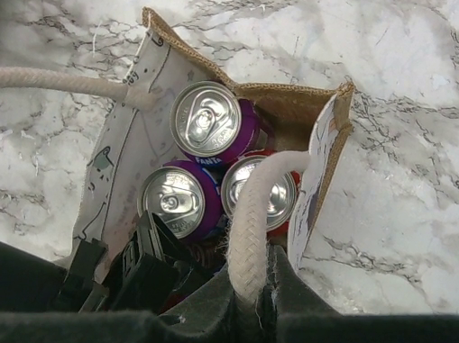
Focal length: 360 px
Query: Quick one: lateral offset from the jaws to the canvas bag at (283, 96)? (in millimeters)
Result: right: 14
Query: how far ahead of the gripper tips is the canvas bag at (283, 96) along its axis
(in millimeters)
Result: 116
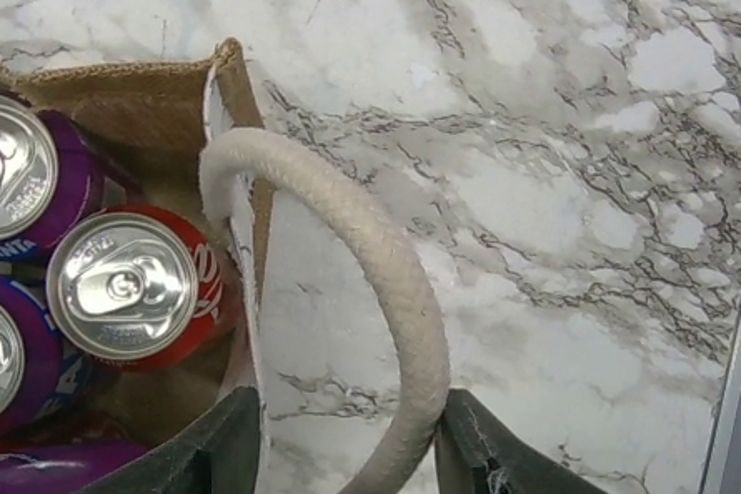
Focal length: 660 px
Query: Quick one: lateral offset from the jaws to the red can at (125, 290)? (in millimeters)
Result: left: 84
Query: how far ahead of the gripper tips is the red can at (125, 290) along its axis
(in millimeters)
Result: 80
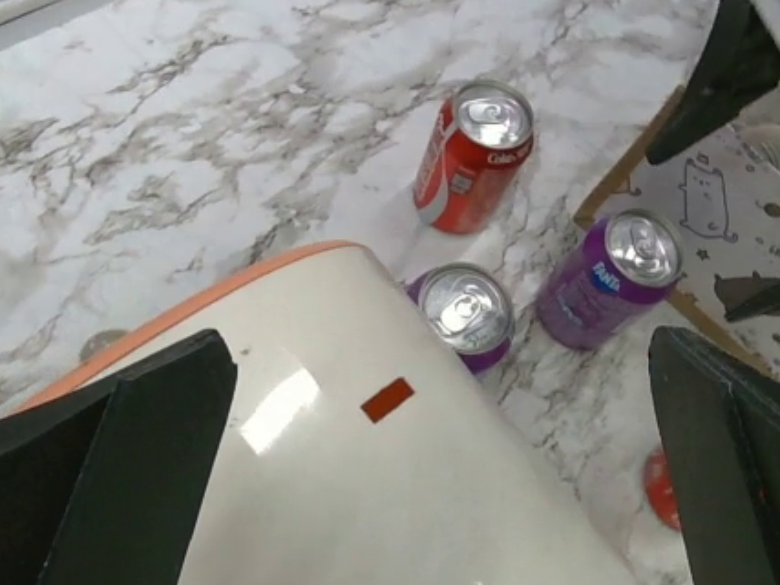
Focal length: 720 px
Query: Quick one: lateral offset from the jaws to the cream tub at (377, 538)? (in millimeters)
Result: left: 21
